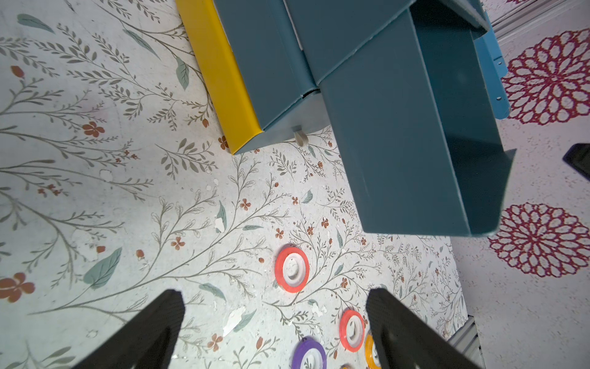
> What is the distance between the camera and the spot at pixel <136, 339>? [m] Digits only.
0.064
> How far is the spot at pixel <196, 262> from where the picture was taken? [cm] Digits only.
21.9
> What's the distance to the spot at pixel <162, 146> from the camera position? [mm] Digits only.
222
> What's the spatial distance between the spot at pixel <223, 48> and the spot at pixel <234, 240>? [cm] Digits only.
19.6
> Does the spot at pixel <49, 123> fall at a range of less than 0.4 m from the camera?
Yes.
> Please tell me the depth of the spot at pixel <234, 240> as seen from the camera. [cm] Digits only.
24.7
